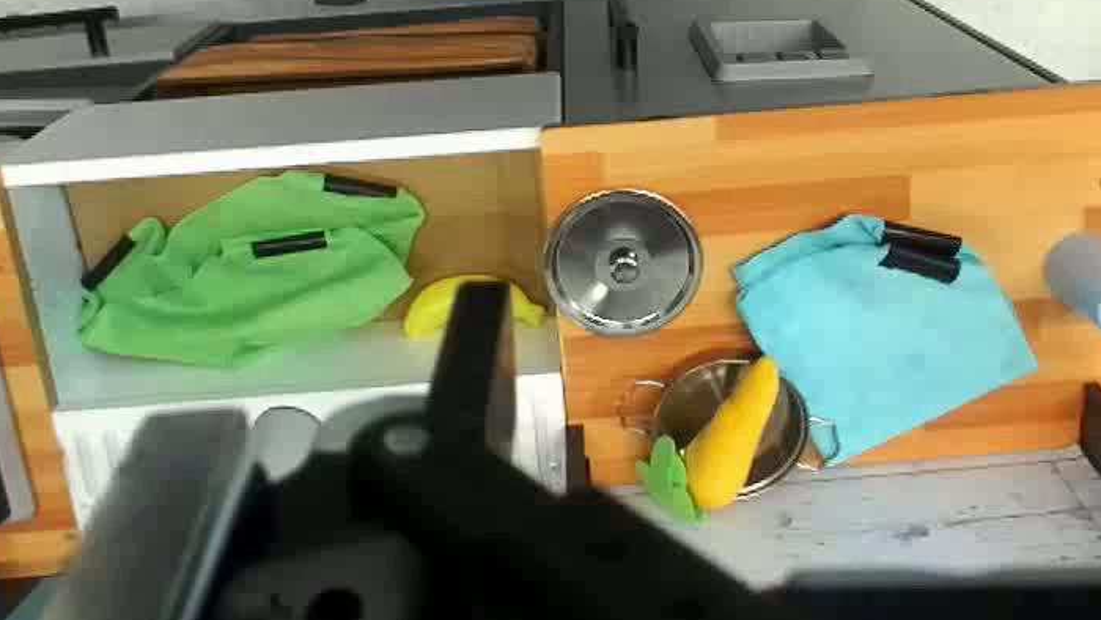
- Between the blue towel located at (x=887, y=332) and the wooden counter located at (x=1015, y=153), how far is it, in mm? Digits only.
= 137
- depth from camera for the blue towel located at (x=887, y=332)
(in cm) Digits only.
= 73.0
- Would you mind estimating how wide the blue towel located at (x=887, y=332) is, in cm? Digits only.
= 14.4
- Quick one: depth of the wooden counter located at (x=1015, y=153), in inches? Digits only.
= 28.3
